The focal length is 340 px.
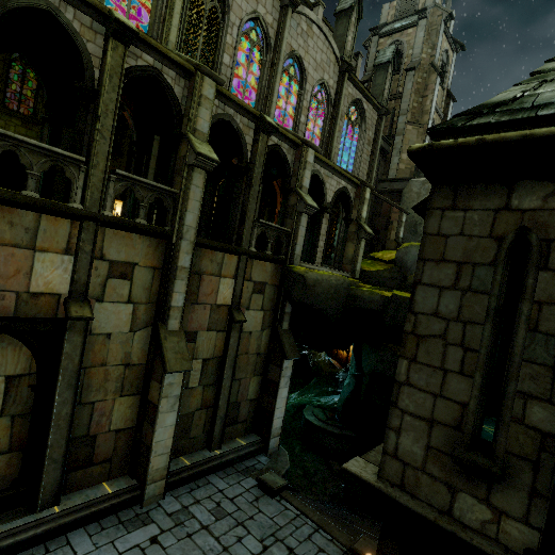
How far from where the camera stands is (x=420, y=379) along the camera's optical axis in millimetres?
4214

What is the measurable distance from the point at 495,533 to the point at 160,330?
9444mm

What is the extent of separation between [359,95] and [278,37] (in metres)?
9.17

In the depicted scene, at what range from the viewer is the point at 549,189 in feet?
11.9

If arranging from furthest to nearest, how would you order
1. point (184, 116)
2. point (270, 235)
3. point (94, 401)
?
point (270, 235) → point (184, 116) → point (94, 401)

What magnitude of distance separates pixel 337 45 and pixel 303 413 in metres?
23.7

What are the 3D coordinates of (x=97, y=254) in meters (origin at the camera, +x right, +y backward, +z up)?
(-5.14, -9.50, 0.67)

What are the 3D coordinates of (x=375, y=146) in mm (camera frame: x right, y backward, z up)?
(7501, -26808, 10128)

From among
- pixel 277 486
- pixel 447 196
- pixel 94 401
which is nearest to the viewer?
pixel 447 196

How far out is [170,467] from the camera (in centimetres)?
1200

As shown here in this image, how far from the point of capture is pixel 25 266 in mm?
8225

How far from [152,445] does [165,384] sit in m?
1.96

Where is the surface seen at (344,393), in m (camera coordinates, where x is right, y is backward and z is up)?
(3.96, -20.50, -6.95)

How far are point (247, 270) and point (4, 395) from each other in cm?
874

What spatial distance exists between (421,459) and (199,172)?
32.7 feet

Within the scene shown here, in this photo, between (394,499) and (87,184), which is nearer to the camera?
(394,499)

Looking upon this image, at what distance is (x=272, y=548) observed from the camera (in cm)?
1000

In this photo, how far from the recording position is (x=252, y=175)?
13.6 m

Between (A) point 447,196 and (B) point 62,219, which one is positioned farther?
(B) point 62,219

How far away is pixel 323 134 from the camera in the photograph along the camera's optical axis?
2227 cm

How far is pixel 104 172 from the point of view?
30.6ft

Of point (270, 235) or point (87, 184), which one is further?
point (270, 235)

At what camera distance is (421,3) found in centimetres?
3013
